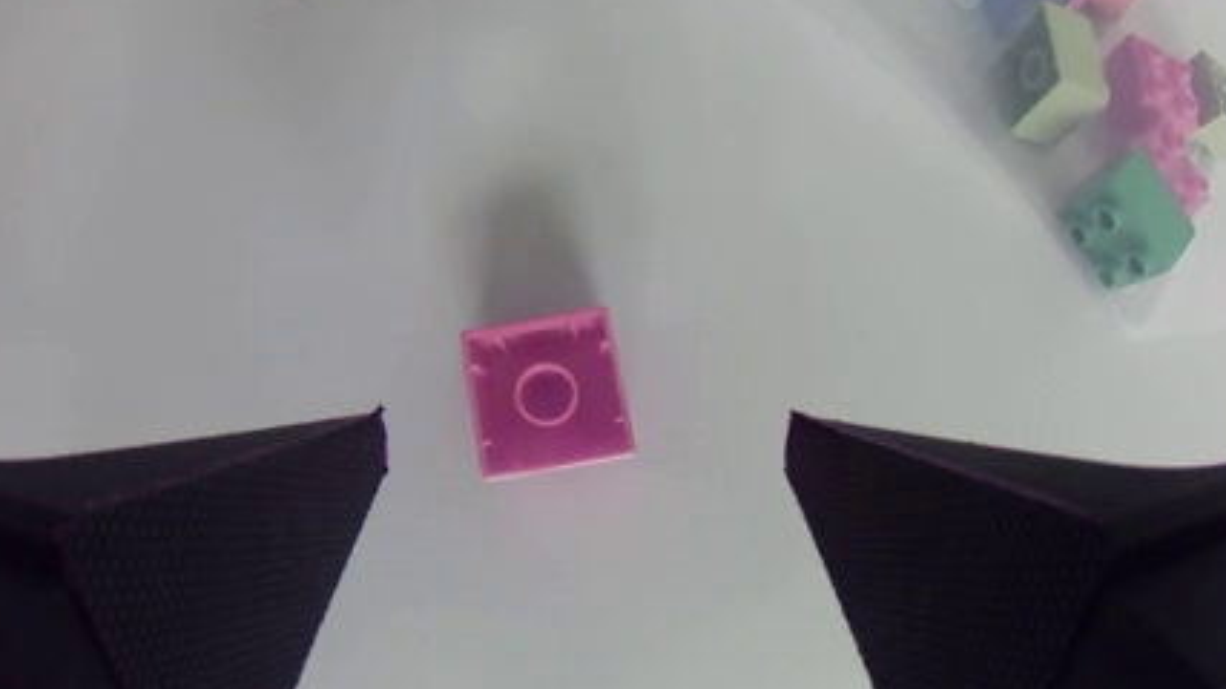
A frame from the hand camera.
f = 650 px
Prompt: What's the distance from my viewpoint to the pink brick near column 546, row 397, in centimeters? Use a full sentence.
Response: The pink brick near column 546, row 397 is at a depth of 13.1 centimeters.

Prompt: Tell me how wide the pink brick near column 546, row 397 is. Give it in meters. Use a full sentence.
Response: Measured across, the pink brick near column 546, row 397 comes to 0.031 meters.

